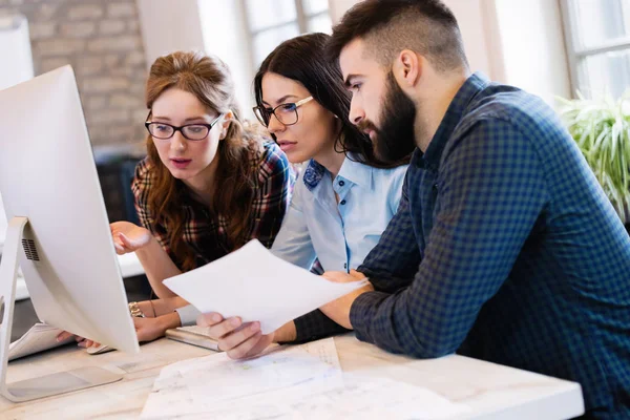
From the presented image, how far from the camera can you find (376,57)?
4.46ft

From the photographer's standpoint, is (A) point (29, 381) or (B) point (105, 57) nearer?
(A) point (29, 381)

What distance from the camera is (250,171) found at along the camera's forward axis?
2.30 metres

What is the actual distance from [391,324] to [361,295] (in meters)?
0.15

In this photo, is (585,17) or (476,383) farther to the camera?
(585,17)

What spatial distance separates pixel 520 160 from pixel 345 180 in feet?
2.99

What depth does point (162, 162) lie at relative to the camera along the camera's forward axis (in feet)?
7.79

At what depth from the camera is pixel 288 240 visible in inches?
84.3

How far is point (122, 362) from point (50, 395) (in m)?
0.23

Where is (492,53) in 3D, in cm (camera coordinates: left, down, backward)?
(-73, -64, -328)

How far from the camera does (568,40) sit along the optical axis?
11.0ft

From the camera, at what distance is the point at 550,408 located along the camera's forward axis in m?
0.92

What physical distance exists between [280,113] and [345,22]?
601mm

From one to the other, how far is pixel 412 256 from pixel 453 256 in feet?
1.30

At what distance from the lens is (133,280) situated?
3.34 metres

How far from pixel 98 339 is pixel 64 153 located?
385 millimetres

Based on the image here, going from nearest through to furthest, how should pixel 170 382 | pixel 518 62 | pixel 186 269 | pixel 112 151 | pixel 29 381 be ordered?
pixel 170 382
pixel 29 381
pixel 186 269
pixel 518 62
pixel 112 151

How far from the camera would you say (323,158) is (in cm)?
204

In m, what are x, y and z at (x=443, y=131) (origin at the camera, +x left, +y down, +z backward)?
(-0.21, -0.13, -1.28)

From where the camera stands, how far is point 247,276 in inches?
45.1

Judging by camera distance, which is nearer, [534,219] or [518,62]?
[534,219]

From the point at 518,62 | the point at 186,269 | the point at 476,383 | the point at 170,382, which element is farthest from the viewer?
the point at 518,62

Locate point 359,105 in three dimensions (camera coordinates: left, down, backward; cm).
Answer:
(-8, -18, -142)
